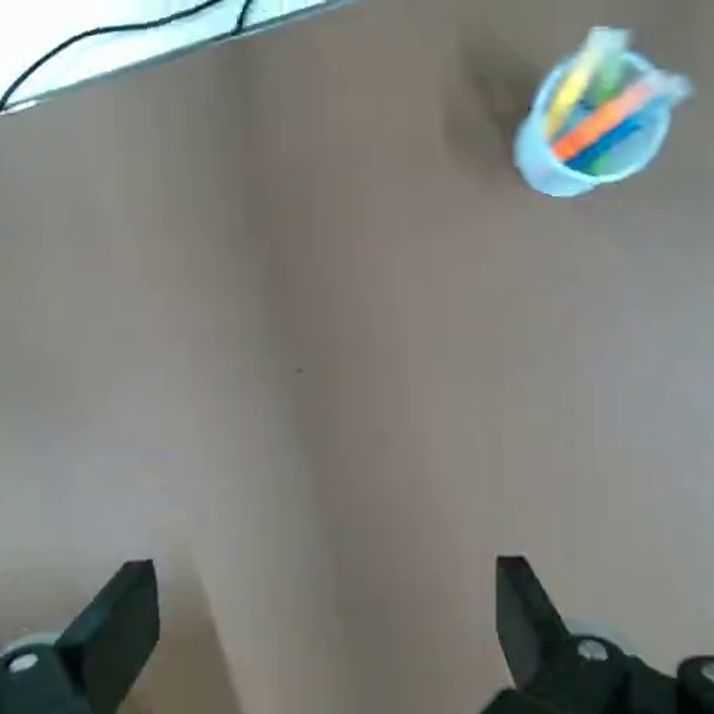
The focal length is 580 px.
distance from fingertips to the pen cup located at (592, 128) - 0.39 meters
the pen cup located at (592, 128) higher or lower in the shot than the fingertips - higher
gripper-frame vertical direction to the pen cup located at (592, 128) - up
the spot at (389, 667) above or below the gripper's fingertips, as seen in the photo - below
